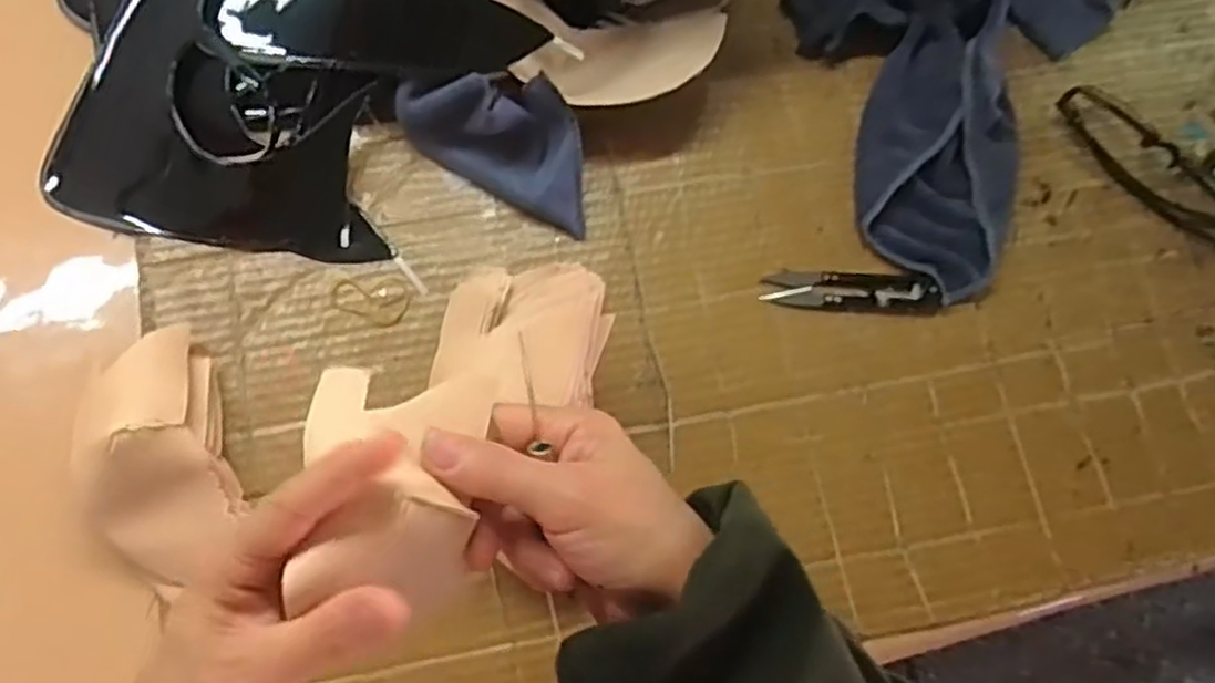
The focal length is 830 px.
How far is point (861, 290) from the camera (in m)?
0.496
